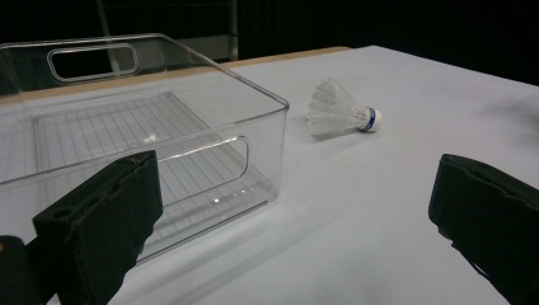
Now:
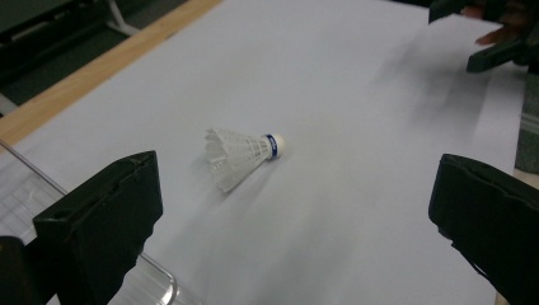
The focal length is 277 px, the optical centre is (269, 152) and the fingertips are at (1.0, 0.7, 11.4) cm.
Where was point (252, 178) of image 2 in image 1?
[343, 138]
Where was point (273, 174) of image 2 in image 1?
[364, 141]
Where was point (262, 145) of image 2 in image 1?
[362, 113]
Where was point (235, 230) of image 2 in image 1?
[320, 162]
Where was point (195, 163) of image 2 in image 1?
[295, 118]
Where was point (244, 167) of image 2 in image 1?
[339, 125]
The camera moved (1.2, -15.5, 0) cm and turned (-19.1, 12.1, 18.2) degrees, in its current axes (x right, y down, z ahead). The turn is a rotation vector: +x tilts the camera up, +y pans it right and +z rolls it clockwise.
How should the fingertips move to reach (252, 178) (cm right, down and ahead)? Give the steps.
Match in image 1: (343, 138)
Lens distortion: small
Without the rotation = (343, 138) rotated by (19.1, -12.1, -18.2) degrees = (263, 28)
Disparity in y = 28 - 178 = -150 px
Pixels from centre = 28 - 152 = -124 px
Depth = (focal length * move down - pixels from centre * move ahead) / disparity = (277 * (-15.5) - (-124) * 0) / (-150) = (-4293.5 - 0) / (-150) = -4293.5 / (-150) = 28.6 cm
Right of the camera = (x - centre x) * depth / focal length = (252 - 269) * 28.6 / 277 = -1.8 cm
Down from the camera = (y - centre y) * depth / focal length = (178 - 152) * 28.6 / 277 = 2.7 cm
Offset = (right, down, depth) - fingertips = (-1.8, 2.7, 28.6) - (1.0, 0.7, 11.4) = (-2.8, 2.0, 17.2) cm
Between the fingers? no
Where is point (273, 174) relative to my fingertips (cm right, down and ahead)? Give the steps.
Match in image 1: (364, 141)
Lens distortion: small
Without the rotation = (364, 141) rotated by (19.1, -12.1, -18.2) degrees = (284, 26)
Disparity in y = 26 - 174 = -148 px
Pixels from centre = 26 - 152 = -126 px
Depth = (focal length * move down - pixels from centre * move ahead) / disparity = (277 * (-15.5) - (-126) * 0) / (-148) = (-4293.5 - 0) / (-148) = -4293.5 / (-148) = 29.0 cm
Right of the camera = (x - centre x) * depth / focal length = (273 - 269) * 29.0 / 277 = 0.4 cm
Down from the camera = (y - centre y) * depth / focal length = (174 - 152) * 29.0 / 277 = 2.3 cm
Offset = (right, down, depth) - fingertips = (0.4, 2.3, 29.0) - (1.0, 0.7, 11.4) = (-0.6, 1.6, 17.6) cm
Between the fingers? no
